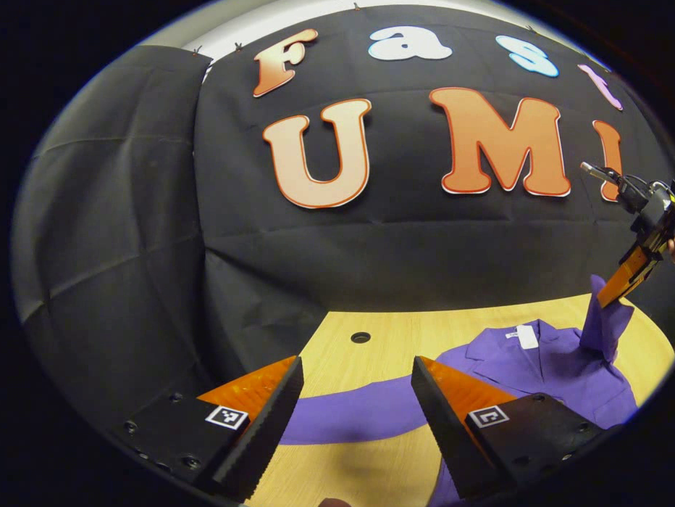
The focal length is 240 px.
* **camera depth of the table at pixel 398,334:** 59 centimeters
* **the surface at 534,151 camera depth:** 38 centimeters
* **distance camera to the surface at 437,249:** 60 centimeters
* **camera-to-surface at 548,223 distance:** 45 centimeters
